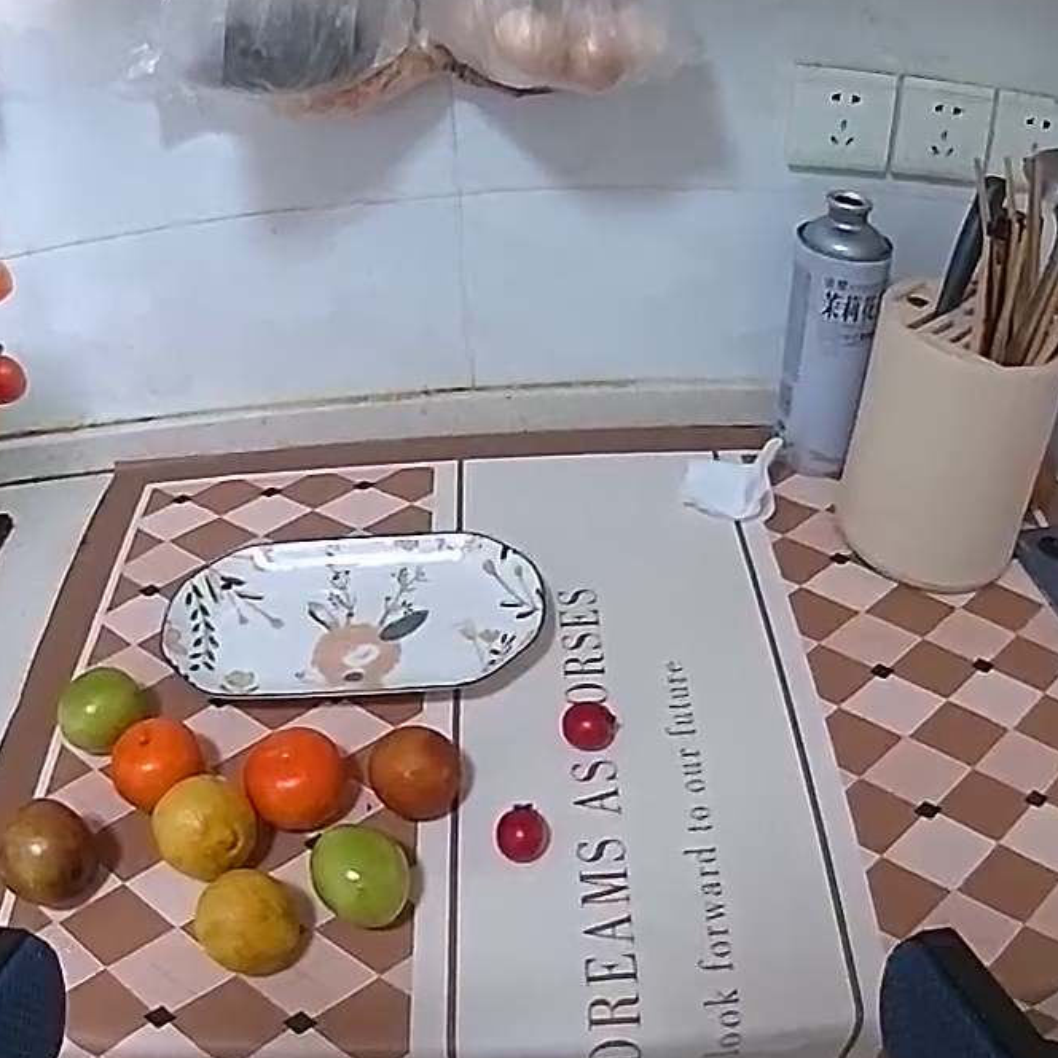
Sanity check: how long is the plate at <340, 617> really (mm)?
approx. 282 mm
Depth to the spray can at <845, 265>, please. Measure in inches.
approx. 26.7 in
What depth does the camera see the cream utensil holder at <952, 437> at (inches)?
approx. 24.3 in
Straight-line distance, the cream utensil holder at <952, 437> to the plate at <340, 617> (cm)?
approx. 46.2 cm
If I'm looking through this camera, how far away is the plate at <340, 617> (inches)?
approx. 28.5 in
